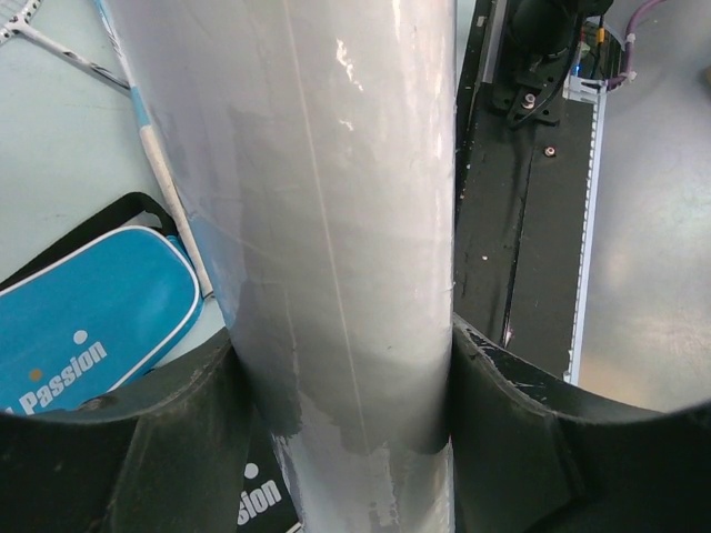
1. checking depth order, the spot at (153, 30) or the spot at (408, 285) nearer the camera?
The spot at (153, 30), I think.
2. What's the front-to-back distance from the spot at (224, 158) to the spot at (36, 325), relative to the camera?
24.9 centimeters more distance.
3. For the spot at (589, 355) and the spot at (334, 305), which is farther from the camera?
The spot at (589, 355) is farther.
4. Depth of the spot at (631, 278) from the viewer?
It's about 39.7 centimeters away.
